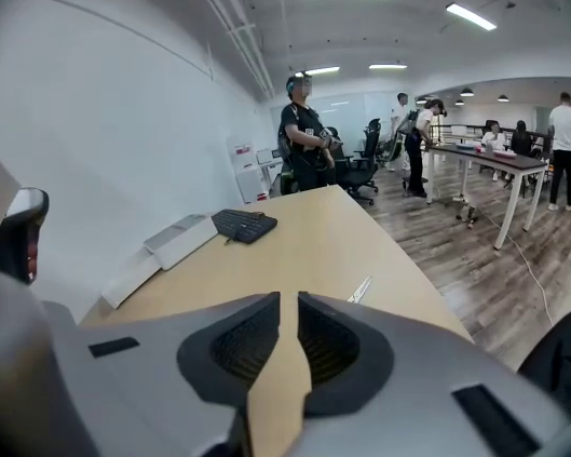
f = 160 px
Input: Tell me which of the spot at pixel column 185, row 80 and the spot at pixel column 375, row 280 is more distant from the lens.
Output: the spot at pixel column 185, row 80
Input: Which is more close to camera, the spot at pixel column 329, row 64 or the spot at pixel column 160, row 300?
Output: the spot at pixel column 160, row 300
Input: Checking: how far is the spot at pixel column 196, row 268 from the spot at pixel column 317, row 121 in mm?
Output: 1480 mm
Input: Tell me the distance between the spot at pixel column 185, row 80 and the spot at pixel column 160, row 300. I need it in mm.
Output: 1682 mm
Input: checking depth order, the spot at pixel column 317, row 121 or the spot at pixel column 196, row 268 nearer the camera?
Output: the spot at pixel column 196, row 268
